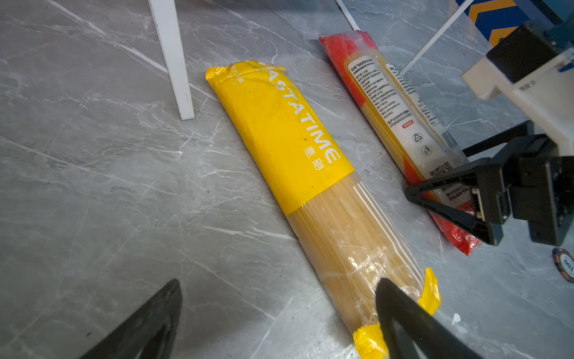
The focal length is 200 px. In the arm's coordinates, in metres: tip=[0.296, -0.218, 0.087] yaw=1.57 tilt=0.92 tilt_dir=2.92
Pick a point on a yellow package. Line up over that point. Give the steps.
Yellow package: pixel (295, 140)
Spot straight below the gripper: (256, 283)
Gap right in the picture ≈ 0.024 m
Gap up in the picture ≈ 0.110 m
Picture right, in the arm's axes = (cos(yaw), sin(yaw)) = (cos(1.57), sin(1.57)) = (0.001, 1.000)
Picture up, in the arm's axes = (-sin(yaw), cos(yaw)) = (-1.000, 0.001)
Move = gap right × picture right + gap up × picture up = 0.024 × (0.001, 1.000) + 0.110 × (-1.000, 0.001) = (-0.110, 0.024) m
Goal = tip + move = (0.296, -0.218) + (-0.110, 0.024) = (0.186, -0.194) m
Length of the move = √((-0.110)² + 0.024²) = 0.113 m
Lined up before moving (within 0.02 m)? 0.113 ≥ 0.02, so no
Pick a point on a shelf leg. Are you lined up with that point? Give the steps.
Shelf leg: pixel (174, 62)
Spot straight below the gripper: (256, 283)
Gap right in the picture ≈ -0.075 m
Gap up in the picture ≈ 0.131 m
Picture right, in the arm's axes = (cos(yaw), sin(yaw)) = (cos(1.57), sin(1.57)) = (0.001, 1.000)
Picture up, in the arm's axes = (-sin(yaw), cos(yaw)) = (-1.000, 0.001)
Move = gap right × picture right + gap up × picture up = -0.075 × (0.001, 1.000) + 0.131 × (-1.000, 0.001) = (-0.131, -0.075) m
Goal = tip + move = (0.296, -0.218) + (-0.131, -0.075) = (0.165, -0.293) m
Length of the move = √((-0.131)² + (-0.075)²) = 0.151 m
Lined up (within 0.02 m)? 0.151 ≥ 0.02, so no
